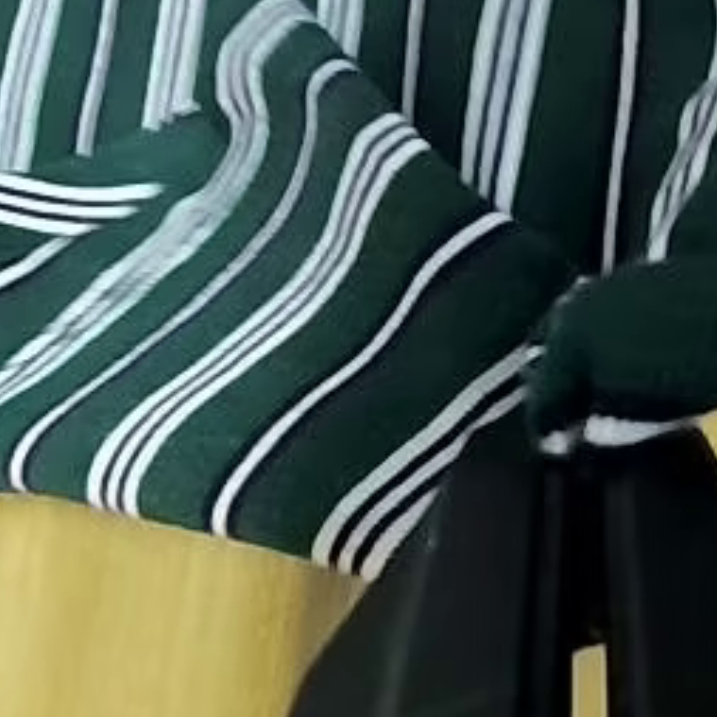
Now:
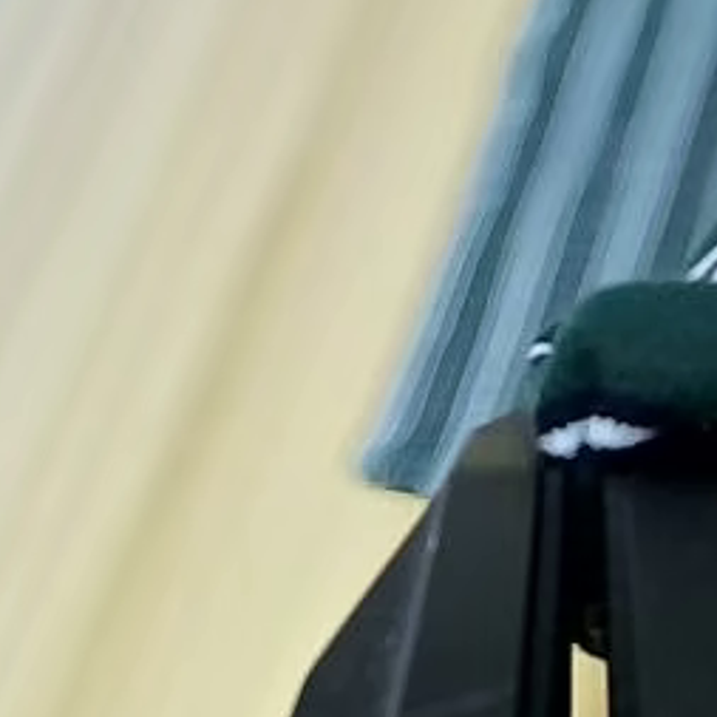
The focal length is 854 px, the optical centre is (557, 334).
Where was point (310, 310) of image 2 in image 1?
out of view
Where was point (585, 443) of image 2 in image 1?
on the gripper
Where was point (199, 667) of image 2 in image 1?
out of view
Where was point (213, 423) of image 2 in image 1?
out of view
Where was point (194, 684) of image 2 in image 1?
out of view
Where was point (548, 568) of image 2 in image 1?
on the gripper
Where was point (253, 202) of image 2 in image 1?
out of view
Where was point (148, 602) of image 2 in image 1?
out of view
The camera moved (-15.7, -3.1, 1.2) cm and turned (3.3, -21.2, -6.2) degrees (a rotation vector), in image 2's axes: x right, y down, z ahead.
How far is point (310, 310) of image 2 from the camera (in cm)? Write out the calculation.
Same point in image 1: out of view, so can't triangulate
Depth by eye ≈ 35.3 cm
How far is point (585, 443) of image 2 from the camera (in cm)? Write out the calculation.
Same point in image 1: it moves with the camera, so can't triangulate
Depth by eye ≈ 7.8 cm
